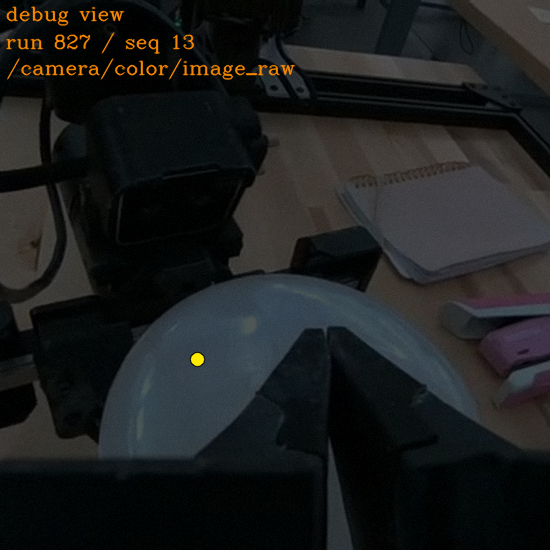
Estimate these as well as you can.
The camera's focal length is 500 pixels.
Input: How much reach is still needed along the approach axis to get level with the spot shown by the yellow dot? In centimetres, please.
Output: 1.0
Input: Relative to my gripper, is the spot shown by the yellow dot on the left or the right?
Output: left
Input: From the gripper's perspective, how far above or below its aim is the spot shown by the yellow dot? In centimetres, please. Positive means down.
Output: 0.6
